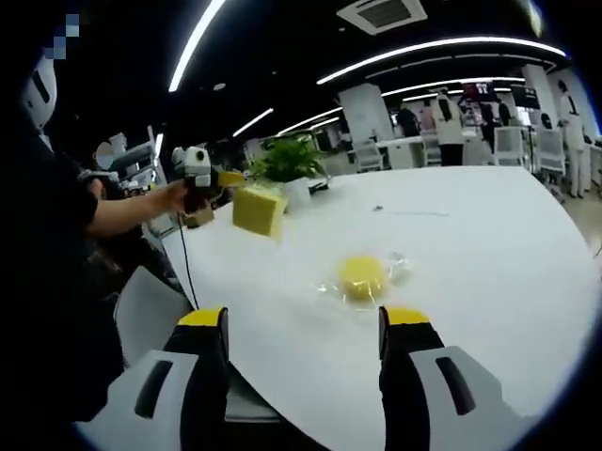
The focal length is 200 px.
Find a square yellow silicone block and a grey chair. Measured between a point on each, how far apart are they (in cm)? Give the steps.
Square yellow silicone block: at (259, 209), depth ≈ 32.7 cm
Grey chair: at (150, 311), depth ≈ 30.7 cm
Offset in the image plane ≈ 33.5 cm
Depth offset = 32.7 − 30.7 = 2.0 cm
Distance = √(offset in the image plane² + depth offset²) = √(33.5² + 2.0²) = 33.6 cm
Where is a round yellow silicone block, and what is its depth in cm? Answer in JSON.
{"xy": [363, 277], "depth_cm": 30.5}
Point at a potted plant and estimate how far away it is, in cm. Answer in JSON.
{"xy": [287, 160], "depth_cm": 85.8}
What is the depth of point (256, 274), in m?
0.490
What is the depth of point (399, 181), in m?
0.832
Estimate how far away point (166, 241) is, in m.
1.329
